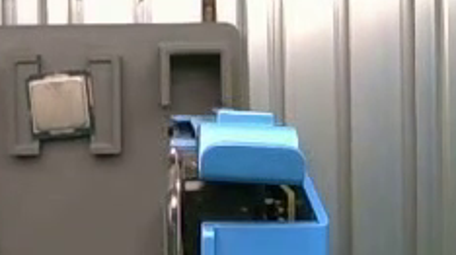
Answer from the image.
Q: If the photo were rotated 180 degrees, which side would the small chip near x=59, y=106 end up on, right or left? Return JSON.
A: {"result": "right"}
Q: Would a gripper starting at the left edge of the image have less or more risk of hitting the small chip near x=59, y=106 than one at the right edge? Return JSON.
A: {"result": "more"}
